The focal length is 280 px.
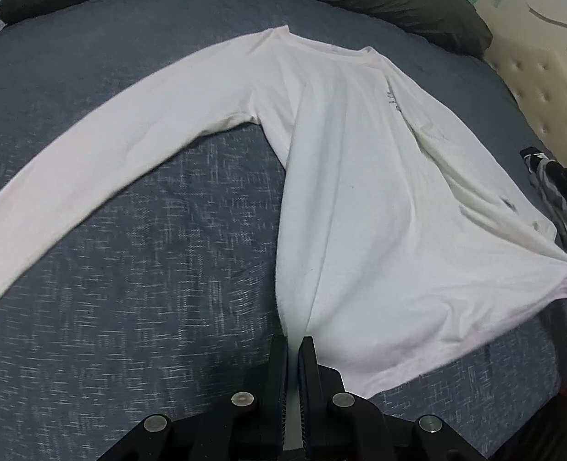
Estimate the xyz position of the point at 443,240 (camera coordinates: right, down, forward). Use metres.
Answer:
(0.174, 0.007, 0.271)

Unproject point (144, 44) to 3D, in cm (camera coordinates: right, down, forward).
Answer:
(-23.0, -31.7, 35.1)

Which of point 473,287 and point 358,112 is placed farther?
point 358,112

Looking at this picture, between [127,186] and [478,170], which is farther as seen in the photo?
[478,170]

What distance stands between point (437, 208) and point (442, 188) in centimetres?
4.7

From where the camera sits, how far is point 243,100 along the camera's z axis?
309mm

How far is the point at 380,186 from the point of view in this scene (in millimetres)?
284

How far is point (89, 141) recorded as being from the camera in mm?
233

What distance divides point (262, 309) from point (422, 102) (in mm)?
457

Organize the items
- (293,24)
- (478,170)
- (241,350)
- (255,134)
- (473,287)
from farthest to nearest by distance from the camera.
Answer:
(293,24)
(478,170)
(255,134)
(473,287)
(241,350)

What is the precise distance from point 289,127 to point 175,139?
0.400 ft

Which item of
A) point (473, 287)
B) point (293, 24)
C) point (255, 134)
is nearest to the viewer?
point (473, 287)

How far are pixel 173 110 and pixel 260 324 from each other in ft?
0.798

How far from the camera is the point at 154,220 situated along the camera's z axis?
226 mm

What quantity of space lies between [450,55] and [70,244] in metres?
1.190

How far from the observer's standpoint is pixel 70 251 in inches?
7.41

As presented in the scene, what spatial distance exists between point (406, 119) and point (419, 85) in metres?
0.219

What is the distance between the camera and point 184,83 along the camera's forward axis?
306mm

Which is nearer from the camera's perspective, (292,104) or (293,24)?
(292,104)

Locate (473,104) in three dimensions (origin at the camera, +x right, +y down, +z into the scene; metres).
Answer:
(0.497, -0.357, 0.575)

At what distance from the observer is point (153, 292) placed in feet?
0.647

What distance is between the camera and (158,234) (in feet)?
0.725

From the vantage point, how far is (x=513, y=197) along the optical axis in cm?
40.1
